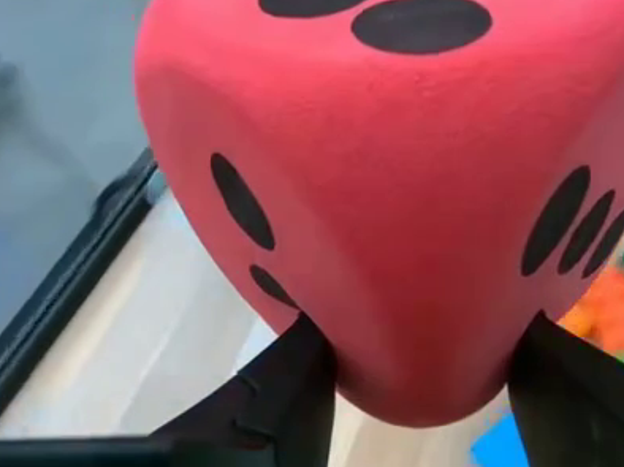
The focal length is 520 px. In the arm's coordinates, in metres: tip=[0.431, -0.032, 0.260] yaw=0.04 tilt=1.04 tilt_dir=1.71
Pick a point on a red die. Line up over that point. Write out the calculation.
Red die: pixel (410, 97)
Spot straight below the gripper: (414, 325)
Gap right in the image ≈ 0.007 m
Gap up in the image ≈ -0.008 m, after correcting for the viewing angle (in raw pixels, the point is above the landing spot)
Image right, in the arm's axes = (cos(yaw), sin(yaw)) = (cos(0.04), sin(0.04)) = (0.999, 0.040)
Image up, in the arm's axes = (-sin(yaw), cos(yaw)) = (-0.040, 0.999)
Move = gap right × image right + gap up × image up = 0.007 × (0.999, 0.040) + (-0.008) × (-0.040, 0.999) = (0.007, -0.008) m
Target = tip + move = (0.431, -0.032) + (0.007, -0.008) = (0.438, -0.040) m
Distance to move = √(0.007² + (-0.008)²) = 0.011 m
Lined up before moving (within 0.02 m)? 0.011 < 0.02, so yes
